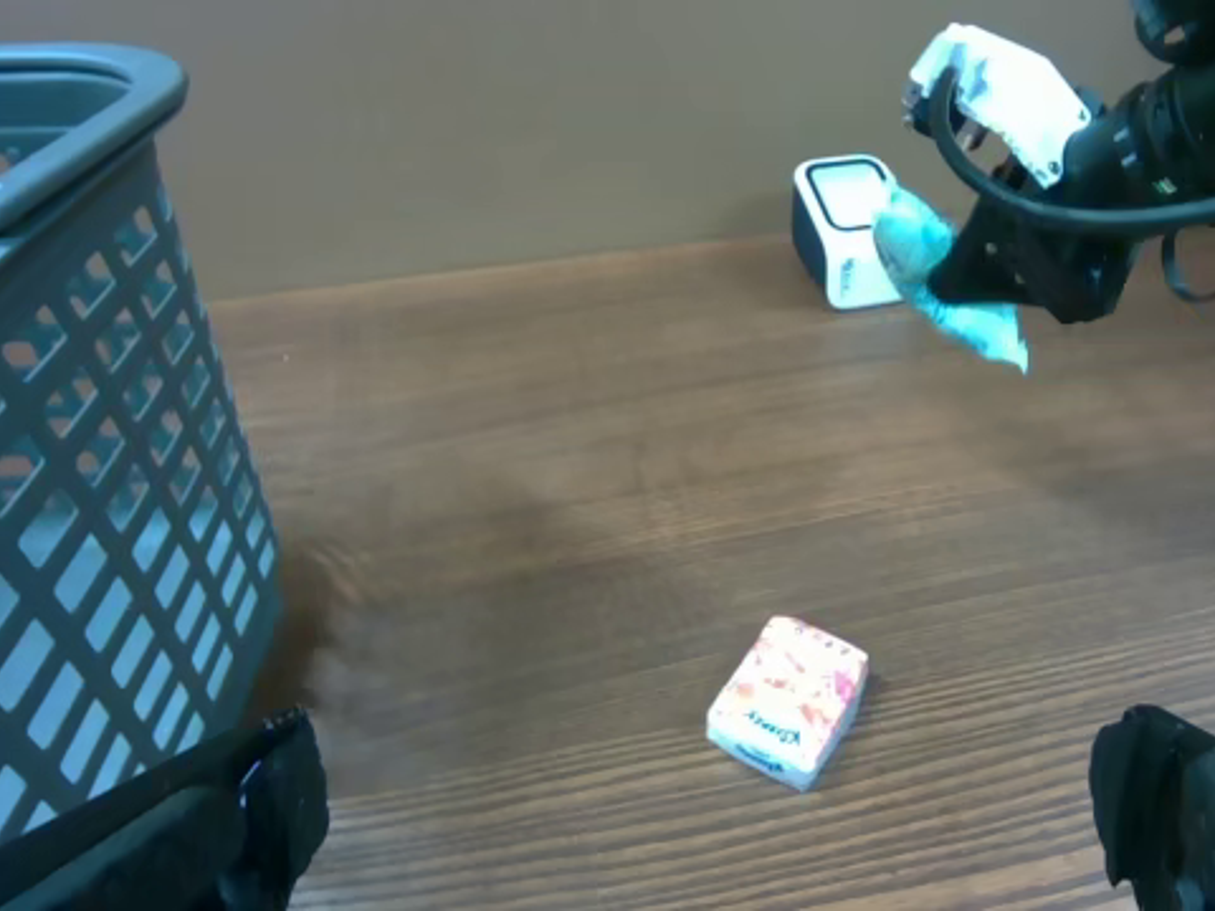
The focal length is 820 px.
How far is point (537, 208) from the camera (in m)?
0.743
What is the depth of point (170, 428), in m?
0.329
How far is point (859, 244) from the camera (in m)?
0.677
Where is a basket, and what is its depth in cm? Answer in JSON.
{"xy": [92, 530], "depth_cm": 27.7}
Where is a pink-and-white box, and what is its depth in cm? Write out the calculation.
Pixel: (783, 709)
Edge pixels: (749, 766), (831, 635)
Span in pixels = sqrt((831 - 749)**2 + (766 - 635)**2) = 155 px
Actual span ~ 7.7 cm
Distance from the camera = focal length * actual span / span in pixels = 820 * 7.7 / 155 = 40.7 cm
